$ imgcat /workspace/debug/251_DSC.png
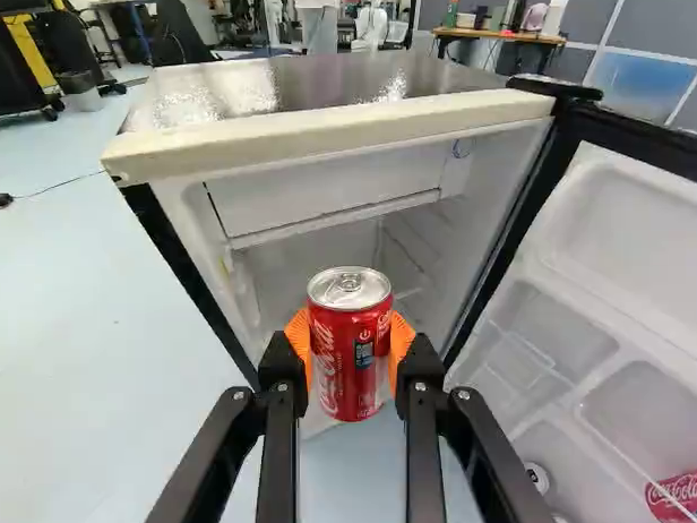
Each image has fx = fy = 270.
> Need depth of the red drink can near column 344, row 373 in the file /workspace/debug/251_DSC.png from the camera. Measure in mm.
I'd estimate 170 millimeters.
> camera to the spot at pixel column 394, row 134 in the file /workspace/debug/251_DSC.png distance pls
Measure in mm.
Somewhere near 261 millimeters.
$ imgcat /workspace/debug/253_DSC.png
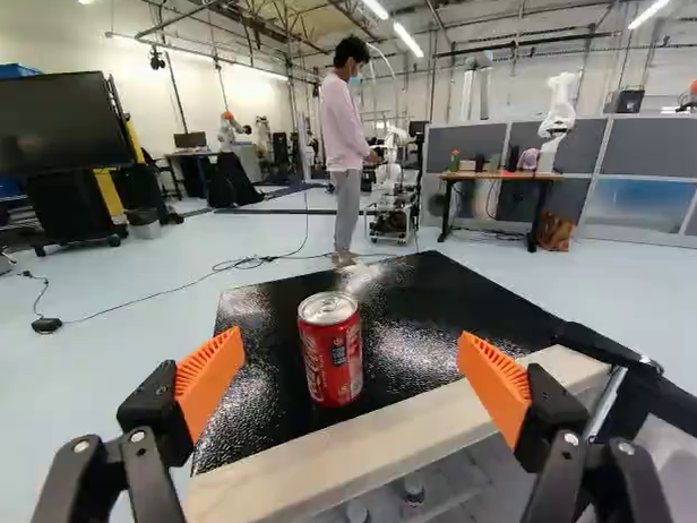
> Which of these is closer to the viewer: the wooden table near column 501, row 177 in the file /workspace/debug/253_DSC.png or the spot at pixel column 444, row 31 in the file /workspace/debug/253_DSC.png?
Going with the wooden table near column 501, row 177 in the file /workspace/debug/253_DSC.png.
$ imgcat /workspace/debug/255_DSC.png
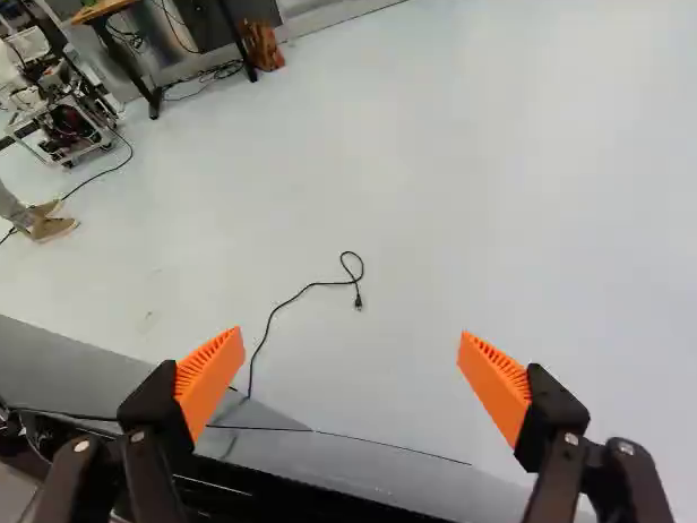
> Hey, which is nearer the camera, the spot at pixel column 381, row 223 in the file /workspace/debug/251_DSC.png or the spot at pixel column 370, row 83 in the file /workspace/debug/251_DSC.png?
The spot at pixel column 370, row 83 in the file /workspace/debug/251_DSC.png is the nearer one.
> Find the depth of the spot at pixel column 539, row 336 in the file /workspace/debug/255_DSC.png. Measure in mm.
Its depth is about 883 millimeters.
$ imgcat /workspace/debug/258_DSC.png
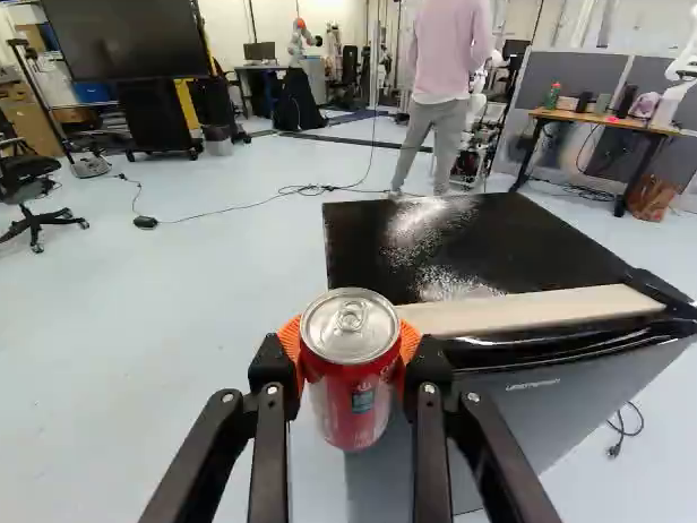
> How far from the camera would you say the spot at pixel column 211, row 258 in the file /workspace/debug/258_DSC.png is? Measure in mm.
The camera is 1844 millimeters from the spot at pixel column 211, row 258 in the file /workspace/debug/258_DSC.png.
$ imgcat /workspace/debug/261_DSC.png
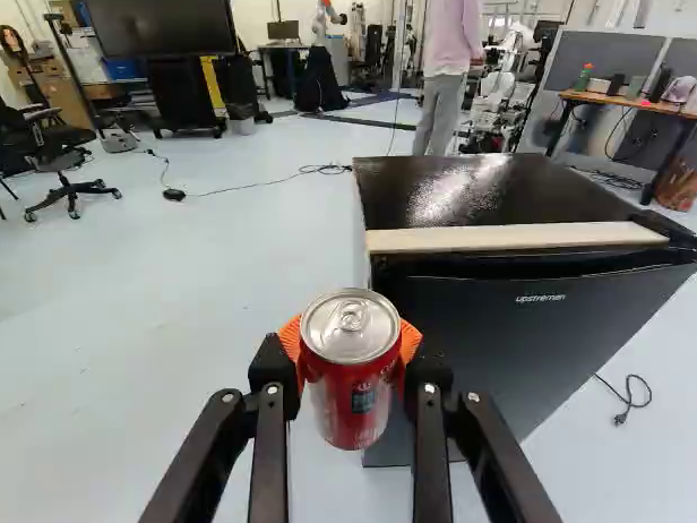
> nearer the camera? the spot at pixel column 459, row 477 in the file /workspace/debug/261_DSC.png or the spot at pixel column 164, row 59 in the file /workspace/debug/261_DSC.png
The spot at pixel column 459, row 477 in the file /workspace/debug/261_DSC.png sits closer.
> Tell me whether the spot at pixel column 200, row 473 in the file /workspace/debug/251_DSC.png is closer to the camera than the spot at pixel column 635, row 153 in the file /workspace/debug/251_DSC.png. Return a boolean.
True
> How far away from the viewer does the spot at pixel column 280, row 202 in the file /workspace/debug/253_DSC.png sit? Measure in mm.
The depth is 5644 millimeters.
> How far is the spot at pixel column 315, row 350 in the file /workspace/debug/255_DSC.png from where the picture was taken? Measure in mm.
Maybe 1003 millimeters.
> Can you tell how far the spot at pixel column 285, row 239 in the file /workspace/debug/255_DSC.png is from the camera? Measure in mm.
It's about 1334 millimeters away.
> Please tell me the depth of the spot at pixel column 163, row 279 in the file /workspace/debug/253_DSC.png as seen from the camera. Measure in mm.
It's 2474 millimeters away.
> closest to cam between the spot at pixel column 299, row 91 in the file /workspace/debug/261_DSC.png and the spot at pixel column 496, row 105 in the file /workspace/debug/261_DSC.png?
Pretty sure it's the spot at pixel column 496, row 105 in the file /workspace/debug/261_DSC.png.
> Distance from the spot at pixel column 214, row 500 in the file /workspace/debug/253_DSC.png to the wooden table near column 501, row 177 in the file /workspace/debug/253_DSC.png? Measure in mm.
Just about 3042 millimeters.
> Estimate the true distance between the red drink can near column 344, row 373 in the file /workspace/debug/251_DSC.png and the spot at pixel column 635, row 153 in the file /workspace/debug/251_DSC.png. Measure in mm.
I'd say 351 millimeters.
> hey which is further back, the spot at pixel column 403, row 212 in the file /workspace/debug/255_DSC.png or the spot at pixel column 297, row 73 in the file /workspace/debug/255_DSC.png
The spot at pixel column 297, row 73 in the file /workspace/debug/255_DSC.png is further.
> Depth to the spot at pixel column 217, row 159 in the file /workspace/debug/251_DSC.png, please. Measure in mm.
Somewhere near 223 millimeters.
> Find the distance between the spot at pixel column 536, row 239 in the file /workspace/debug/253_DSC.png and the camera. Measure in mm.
2828 millimeters.
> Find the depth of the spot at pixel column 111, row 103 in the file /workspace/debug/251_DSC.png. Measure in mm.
Around 3338 millimeters.
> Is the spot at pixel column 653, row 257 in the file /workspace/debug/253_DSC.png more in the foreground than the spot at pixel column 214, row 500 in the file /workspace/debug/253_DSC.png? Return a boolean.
False
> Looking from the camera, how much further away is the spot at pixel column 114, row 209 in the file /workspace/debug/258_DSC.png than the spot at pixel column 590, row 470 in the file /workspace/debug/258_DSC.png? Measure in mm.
The spot at pixel column 114, row 209 in the file /workspace/debug/258_DSC.png is 1673 millimeters farther back.
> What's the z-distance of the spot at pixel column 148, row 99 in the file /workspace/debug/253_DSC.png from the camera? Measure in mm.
I'd estimate 5499 millimeters.
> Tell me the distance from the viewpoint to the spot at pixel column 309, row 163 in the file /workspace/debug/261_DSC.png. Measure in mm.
I'd estimate 3029 millimeters.
